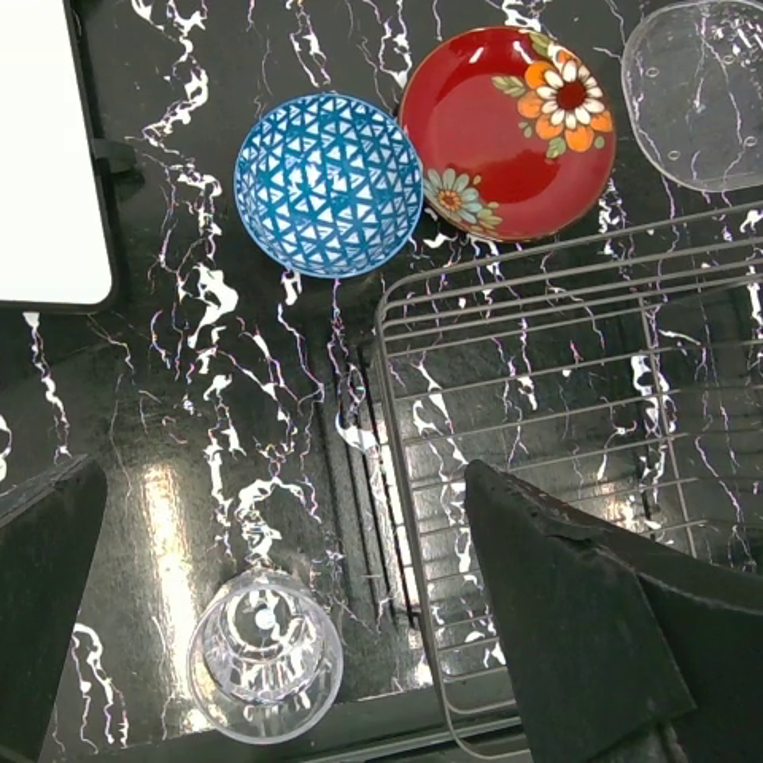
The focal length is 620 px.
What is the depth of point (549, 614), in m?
0.102
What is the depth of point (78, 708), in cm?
40.4
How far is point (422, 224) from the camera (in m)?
0.443
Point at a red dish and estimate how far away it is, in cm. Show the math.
Position in the image: (506, 120)
Edges: (475, 31), (547, 233)
Size in pixels = √((547 - 475)² + (233 - 31)²) = 214 px
Actual size ≈ 15.3 cm
Distance from the camera = focal length · actual size / size in pixels = 620 · 15.3 / 214 = 44.3 cm
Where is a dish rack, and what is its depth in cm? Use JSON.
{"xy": [615, 366], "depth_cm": 44.6}
